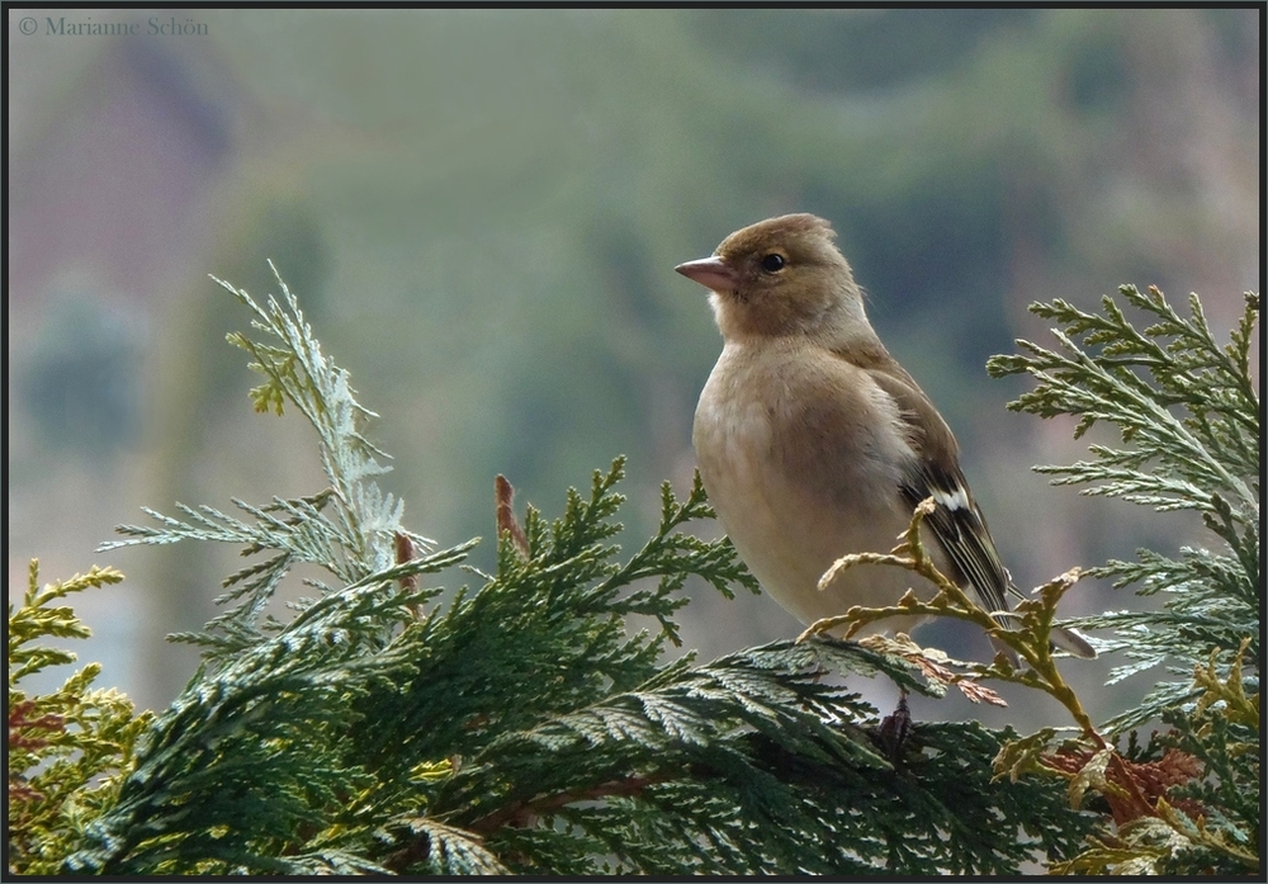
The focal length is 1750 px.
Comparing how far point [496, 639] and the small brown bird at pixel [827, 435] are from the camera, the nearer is point [496, 639].
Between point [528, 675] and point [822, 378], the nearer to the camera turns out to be point [528, 675].
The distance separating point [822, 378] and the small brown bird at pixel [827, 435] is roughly 23 millimetres.
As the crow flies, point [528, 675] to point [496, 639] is 9 millimetres.
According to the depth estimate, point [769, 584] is 393 millimetres from the camera.
